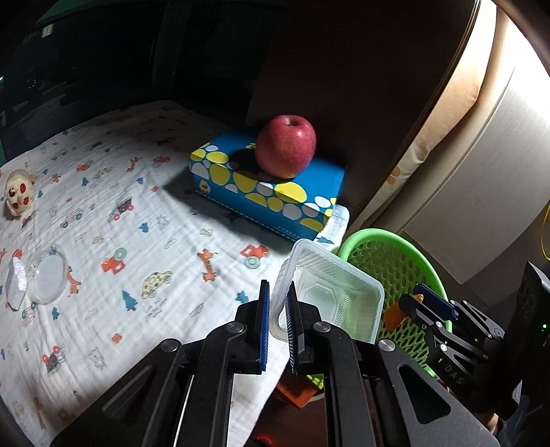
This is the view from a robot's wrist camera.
### Are the camera and pixel (138, 115) less than 200 millimeters apart?
No

### I'm trying to tell which is farther from the camera, pixel (208, 355) or the patterned cloth at (137, 241). Answer in a sentence.
The patterned cloth at (137, 241) is farther.

### For this image, is the camera closer to the blue spotted tissue box at (265, 186) or not, when compared with the peel at (395, 314)?
No

### Could you estimate how far pixel (311, 330) is from the camera, in mm? A rough figure will do. Tell me briefly.
Approximately 76 millimeters.

### depth of the red apple at (285, 146)
(Unit: mm) A rough figure will do. Tell me briefly.
Close to 242 millimeters.

### how far away is pixel (413, 137) from the camera in this shot
(Unit: mm) A rough figure will do. Answer in a sentence.
The camera is 279 millimeters from pixel (413, 137).

### depth of pixel (116, 267)
(Unit: mm) A rough figure will do. Answer in a sentence.
It's 227 millimeters away.

### What's the camera depth reading for pixel (145, 138), in mm? A rough figure will do. Tell me briefly.
417 millimeters or so.

